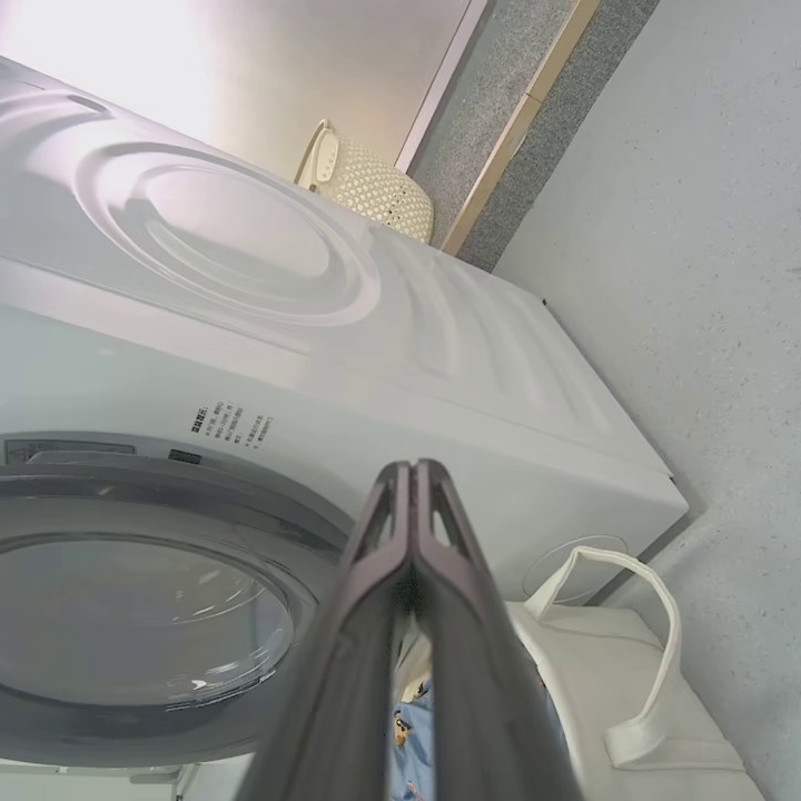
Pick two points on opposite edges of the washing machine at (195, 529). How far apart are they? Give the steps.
Real size ~ 65.0 cm
Edge pixels: (195, 141), (195, 760)
Size in pixels = 760 - 141 = 619 px
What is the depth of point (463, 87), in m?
1.084
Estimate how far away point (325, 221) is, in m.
0.614
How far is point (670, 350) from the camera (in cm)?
65.0
